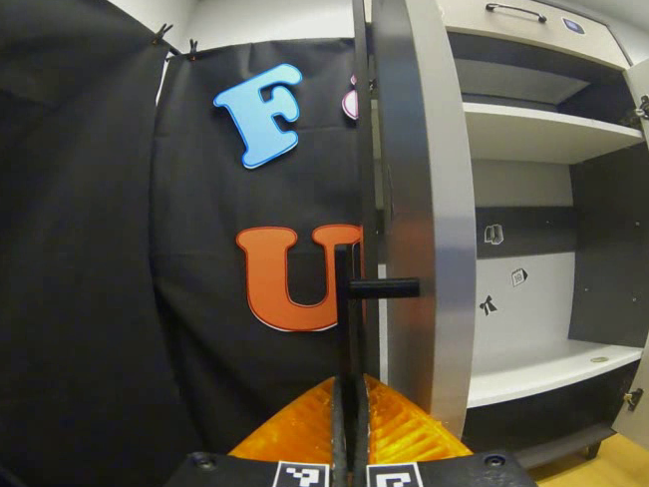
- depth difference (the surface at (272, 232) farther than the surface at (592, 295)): 33.7 centimetres
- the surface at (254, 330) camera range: 75.7 centimetres
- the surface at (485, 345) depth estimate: 48.9 centimetres
